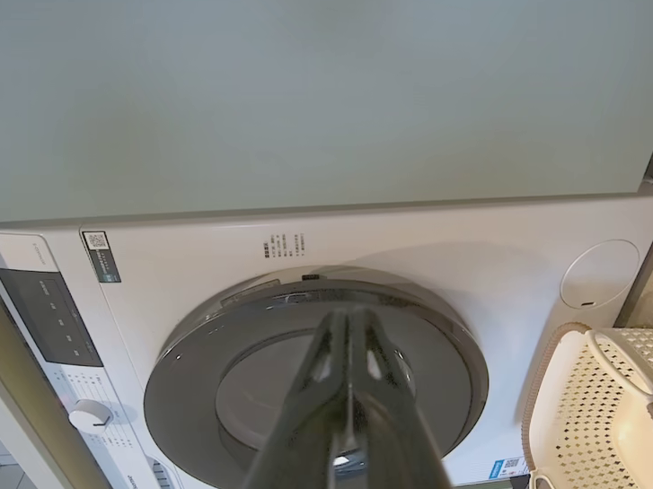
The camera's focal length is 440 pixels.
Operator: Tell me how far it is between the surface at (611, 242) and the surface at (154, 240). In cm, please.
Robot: 55.3
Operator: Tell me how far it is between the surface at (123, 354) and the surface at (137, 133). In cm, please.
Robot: 29.5
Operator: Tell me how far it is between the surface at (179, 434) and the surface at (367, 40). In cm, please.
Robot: 55.9
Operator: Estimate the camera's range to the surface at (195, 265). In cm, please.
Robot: 50.3
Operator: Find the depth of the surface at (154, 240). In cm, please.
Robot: 48.0
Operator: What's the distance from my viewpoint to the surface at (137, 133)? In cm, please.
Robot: 42.5
